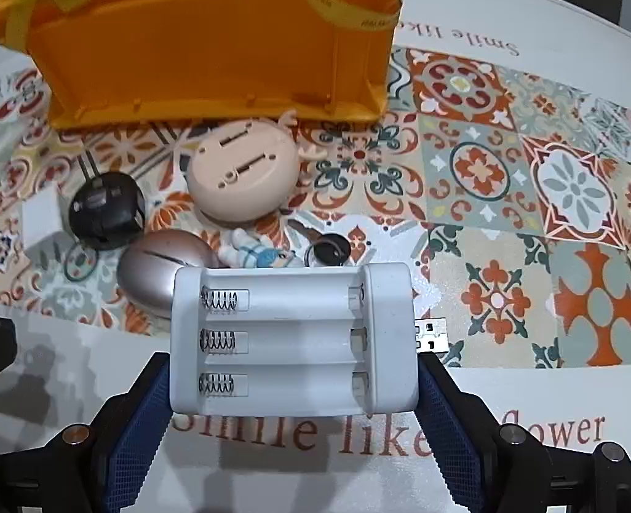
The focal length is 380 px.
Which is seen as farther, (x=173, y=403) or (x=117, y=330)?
(x=117, y=330)

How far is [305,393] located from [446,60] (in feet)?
1.105

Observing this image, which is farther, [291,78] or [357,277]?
[291,78]

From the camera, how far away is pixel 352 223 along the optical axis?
23.8 cm

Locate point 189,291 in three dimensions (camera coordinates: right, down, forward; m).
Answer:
(-0.038, 0.011, 0.110)

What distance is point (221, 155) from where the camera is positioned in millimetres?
218

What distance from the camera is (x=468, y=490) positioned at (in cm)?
6.5

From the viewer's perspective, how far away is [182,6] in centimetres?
17.6

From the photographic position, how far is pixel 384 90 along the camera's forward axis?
0.877ft

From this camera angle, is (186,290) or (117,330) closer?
(186,290)

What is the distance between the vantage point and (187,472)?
17.4 cm

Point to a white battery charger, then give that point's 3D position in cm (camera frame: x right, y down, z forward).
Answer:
(291, 338), at (-0.7, 2.5, 11.2)

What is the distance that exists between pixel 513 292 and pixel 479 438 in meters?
0.176

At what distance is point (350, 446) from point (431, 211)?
15.5 cm

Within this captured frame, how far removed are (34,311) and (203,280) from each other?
18.6 centimetres

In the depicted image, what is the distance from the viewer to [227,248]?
21.3 cm

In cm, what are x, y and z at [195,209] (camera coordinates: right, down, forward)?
(-7.9, -3.1, 24.1)

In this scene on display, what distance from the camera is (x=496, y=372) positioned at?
0.199 metres
